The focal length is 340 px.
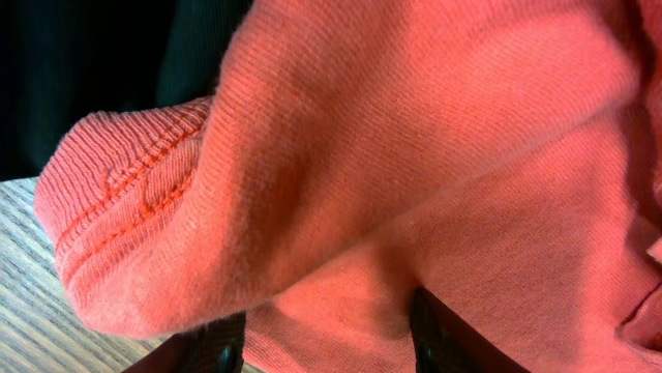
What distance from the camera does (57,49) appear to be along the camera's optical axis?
7.0 cm

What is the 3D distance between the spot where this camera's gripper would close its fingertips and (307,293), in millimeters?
7

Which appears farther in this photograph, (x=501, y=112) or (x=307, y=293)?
(x=307, y=293)

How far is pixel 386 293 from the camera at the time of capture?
96 millimetres

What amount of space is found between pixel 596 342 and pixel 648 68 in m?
0.076

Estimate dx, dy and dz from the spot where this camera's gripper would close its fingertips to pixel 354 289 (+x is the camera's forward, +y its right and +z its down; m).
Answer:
(0.001, 0.008, -0.005)

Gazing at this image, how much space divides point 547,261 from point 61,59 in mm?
128

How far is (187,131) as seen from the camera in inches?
2.84

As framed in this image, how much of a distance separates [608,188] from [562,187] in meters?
0.011

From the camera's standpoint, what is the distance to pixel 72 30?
6.9 cm

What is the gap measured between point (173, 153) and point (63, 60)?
3.0 centimetres

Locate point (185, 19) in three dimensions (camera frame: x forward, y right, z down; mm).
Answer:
(71, -31, -36)

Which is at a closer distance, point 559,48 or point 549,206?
point 559,48

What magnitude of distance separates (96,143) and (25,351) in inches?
3.63

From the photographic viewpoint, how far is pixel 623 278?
92 millimetres

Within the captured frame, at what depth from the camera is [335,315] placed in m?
0.099

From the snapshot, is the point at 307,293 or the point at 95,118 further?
the point at 307,293

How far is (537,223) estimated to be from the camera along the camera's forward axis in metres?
0.090

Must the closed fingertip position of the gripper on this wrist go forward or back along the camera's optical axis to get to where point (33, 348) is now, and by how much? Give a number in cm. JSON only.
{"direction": "forward", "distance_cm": 1.8}

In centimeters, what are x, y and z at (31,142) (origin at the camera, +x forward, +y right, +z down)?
(7.8, -7.0, -1.0)

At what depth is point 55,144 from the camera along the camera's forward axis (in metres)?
0.077

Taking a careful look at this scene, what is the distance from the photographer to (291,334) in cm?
10.3

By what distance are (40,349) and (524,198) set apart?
160mm

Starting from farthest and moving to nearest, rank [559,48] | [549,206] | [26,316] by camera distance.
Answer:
1. [26,316]
2. [549,206]
3. [559,48]

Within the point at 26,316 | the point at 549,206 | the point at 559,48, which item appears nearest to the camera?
the point at 559,48

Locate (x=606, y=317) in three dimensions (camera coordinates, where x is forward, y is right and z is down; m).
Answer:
(0.096, 0.079, 0.037)

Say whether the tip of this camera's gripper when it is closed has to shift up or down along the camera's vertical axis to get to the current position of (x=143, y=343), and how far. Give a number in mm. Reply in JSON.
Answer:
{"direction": "down", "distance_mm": 17}
